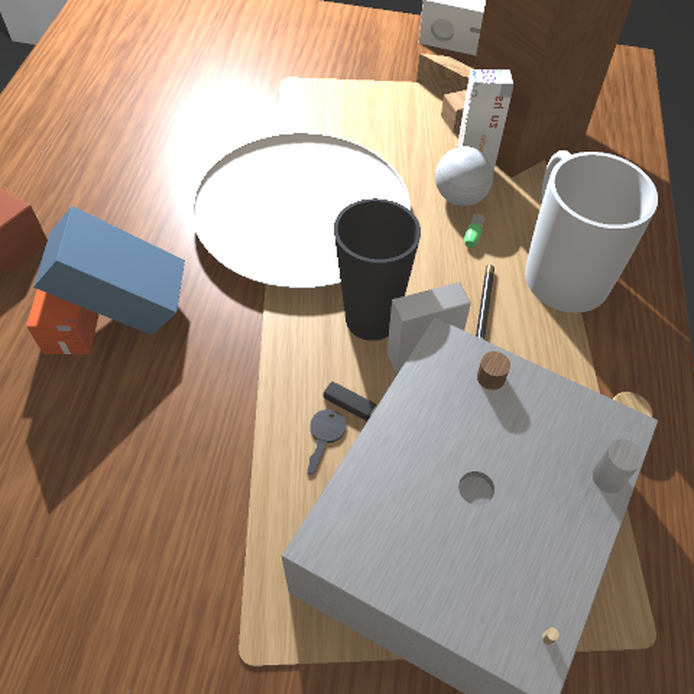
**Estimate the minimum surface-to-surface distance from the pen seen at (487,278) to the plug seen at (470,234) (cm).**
2.5

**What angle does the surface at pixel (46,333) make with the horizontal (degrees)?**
89

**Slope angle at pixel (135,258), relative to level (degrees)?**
40

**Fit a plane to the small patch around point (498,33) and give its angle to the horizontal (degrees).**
90

